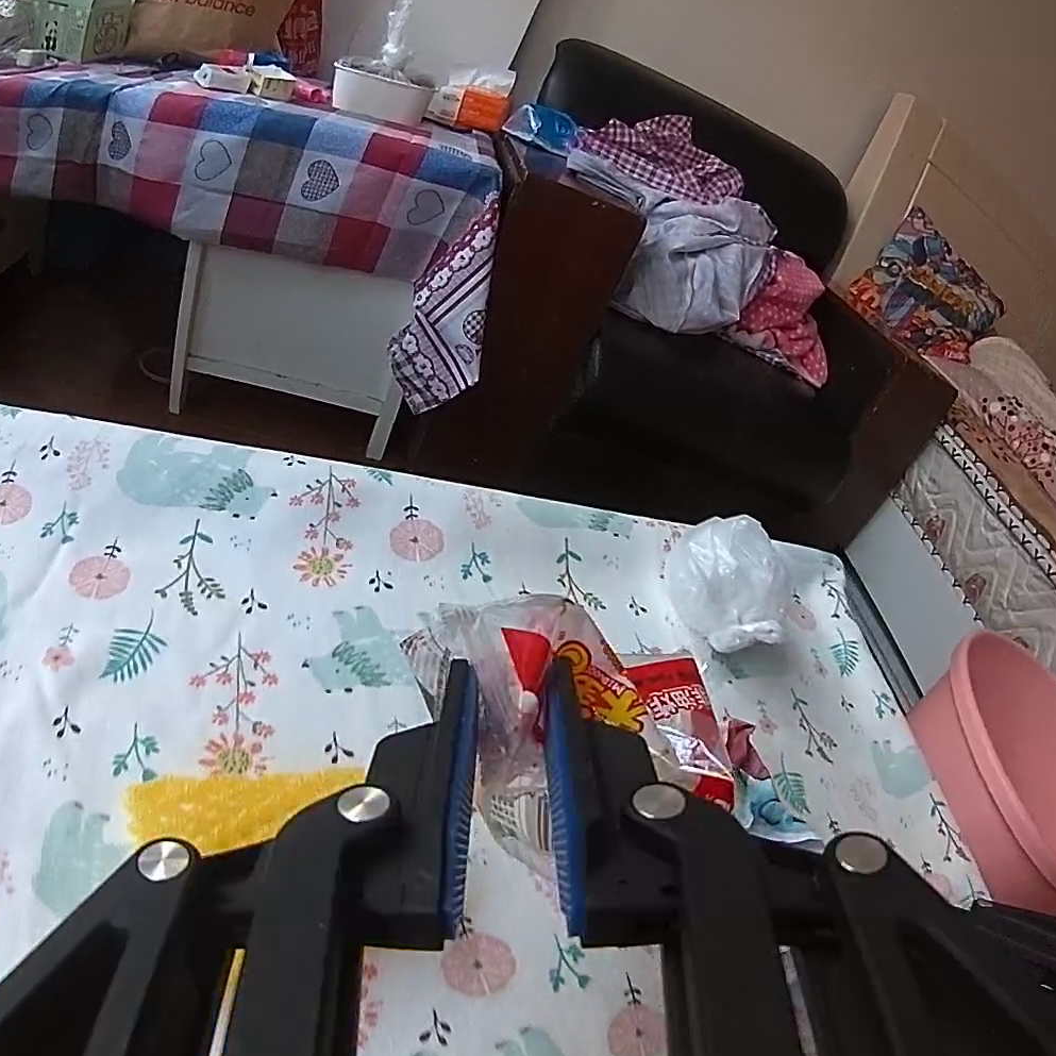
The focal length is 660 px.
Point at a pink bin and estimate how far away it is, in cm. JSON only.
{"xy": [1028, 780], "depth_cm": 37.3}
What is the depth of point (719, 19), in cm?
116.5
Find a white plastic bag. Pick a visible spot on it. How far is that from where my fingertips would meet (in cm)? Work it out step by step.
Where the fingertips would meet: pixel (512, 687), depth ≈ 13.1 cm
White plastic bag: pixel (727, 579), depth ≈ 28.7 cm
Forward = object depth - fingertip depth = 28.7 - 13.1 = 15.6 cm
Right of the fingertips ≈ 9.8 cm
Down from the fingertips ≈ -0.6 cm
Straight-line distance = √(forward² + right² + down²) = √(15.6² + 9.8² + (-0.6)²) = 18.4 cm
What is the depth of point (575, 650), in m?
0.129
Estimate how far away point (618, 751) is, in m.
0.096
